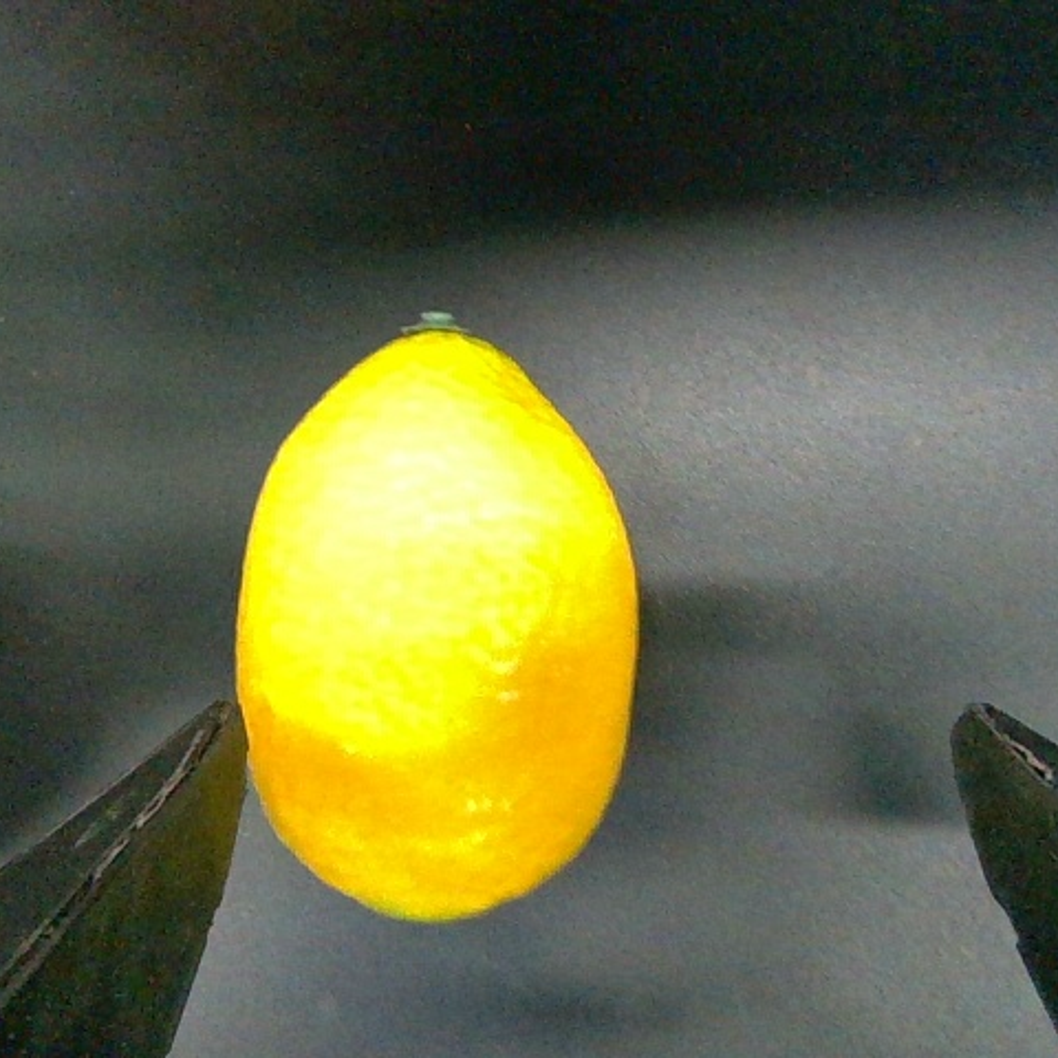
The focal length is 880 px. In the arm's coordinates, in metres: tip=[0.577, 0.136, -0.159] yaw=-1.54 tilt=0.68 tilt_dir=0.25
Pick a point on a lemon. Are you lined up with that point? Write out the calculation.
Lemon: pixel (437, 594)
Where the gripper would land, going straight down: (592, 730)
Error right in the image: about -0.017 m
Error up in the image: about 0.016 m
Image right, in the arm's axes = (cos(yaw), sin(yaw)) = (cos(-1.54), sin(-1.54)) = (0.031, -1.000)
Image up, in the arm's axes = (-sin(yaw), cos(yaw)) = (1.000, 0.031)
Move = error right * image right + error up * image up = -0.017 * (0.031, -1.000) + 0.016 * (1.000, 0.031) = (0.015, 0.017) m
Target = tip + move = (0.577, 0.136) + (0.015, 0.017) = (0.592, 0.153) m
Distance to move = sqrt(0.015^2 + 0.017^2) = 0.023 m
Lined up (within 0.02 m)? 0.023 >= 0.02, so no
